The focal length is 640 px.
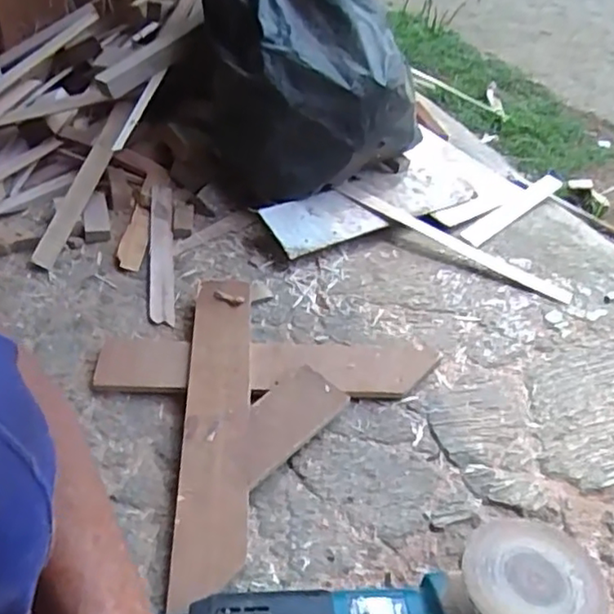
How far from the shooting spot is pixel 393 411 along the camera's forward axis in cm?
66.6

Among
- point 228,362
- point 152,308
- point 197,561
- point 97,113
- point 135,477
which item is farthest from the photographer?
point 97,113

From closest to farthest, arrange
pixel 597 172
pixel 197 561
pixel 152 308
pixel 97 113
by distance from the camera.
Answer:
pixel 197 561 < pixel 152 308 < pixel 97 113 < pixel 597 172

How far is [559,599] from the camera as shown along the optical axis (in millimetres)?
428

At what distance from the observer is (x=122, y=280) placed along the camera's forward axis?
759 millimetres

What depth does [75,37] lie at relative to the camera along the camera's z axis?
3.158 feet

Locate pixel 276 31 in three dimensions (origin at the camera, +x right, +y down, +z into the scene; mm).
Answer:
(-37, -330, 750)

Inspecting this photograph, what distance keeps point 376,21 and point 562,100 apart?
0.821 meters

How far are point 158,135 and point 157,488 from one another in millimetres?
516

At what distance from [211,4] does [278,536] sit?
2.103 feet

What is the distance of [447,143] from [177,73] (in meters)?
0.455

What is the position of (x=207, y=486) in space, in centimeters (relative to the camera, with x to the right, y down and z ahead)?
(-8.8, 15.8, 56.4)

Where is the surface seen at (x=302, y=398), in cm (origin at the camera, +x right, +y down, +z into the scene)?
(-0.5, 9.1, 63.8)

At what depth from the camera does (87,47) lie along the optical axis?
0.963 meters

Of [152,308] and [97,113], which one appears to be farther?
[97,113]

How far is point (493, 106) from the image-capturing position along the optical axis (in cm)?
143.3

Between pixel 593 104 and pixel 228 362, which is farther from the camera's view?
pixel 593 104

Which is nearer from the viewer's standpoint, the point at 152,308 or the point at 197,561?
the point at 197,561

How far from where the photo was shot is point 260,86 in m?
0.768

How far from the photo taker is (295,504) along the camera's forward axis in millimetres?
584

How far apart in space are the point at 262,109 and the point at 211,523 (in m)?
0.516

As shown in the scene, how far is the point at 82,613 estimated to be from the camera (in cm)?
31.4

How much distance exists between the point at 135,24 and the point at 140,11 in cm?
2.1
